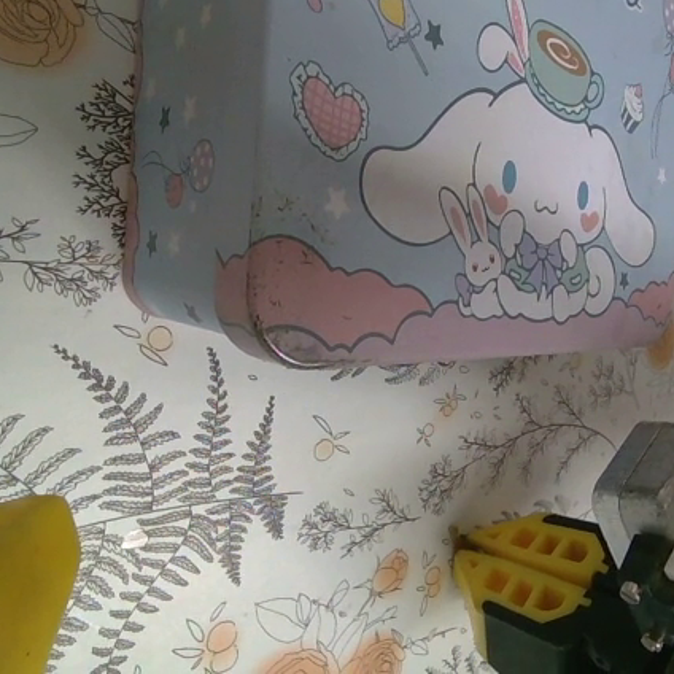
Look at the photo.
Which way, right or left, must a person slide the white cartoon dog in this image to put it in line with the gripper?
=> Left
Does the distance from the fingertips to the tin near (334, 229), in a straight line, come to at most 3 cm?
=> No
